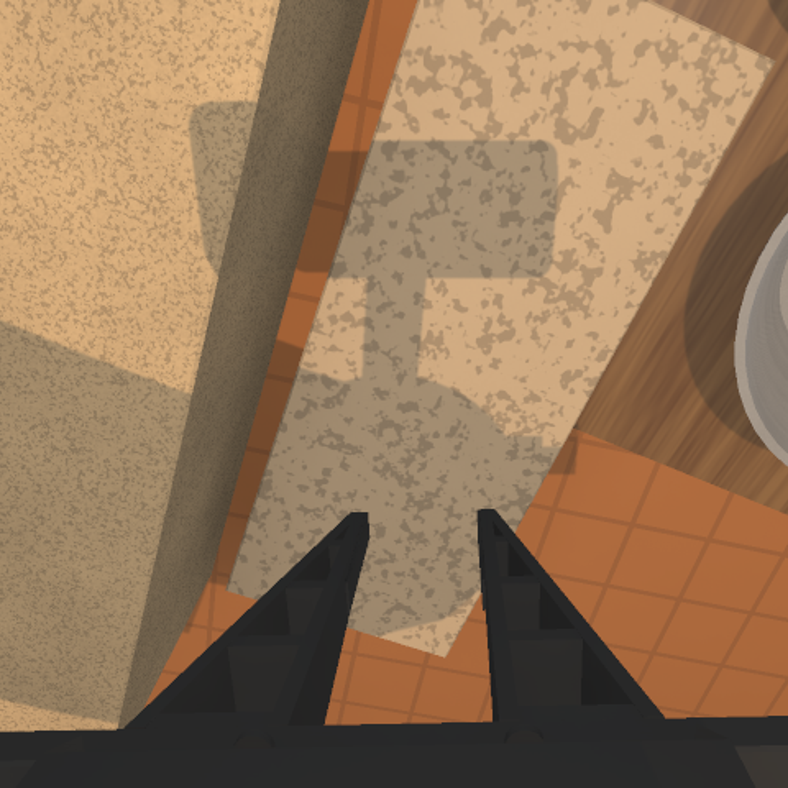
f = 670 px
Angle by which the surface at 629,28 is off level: 0°
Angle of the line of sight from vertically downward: 27°
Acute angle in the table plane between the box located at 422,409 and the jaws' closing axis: 67°
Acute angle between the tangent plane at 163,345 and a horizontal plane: 0°
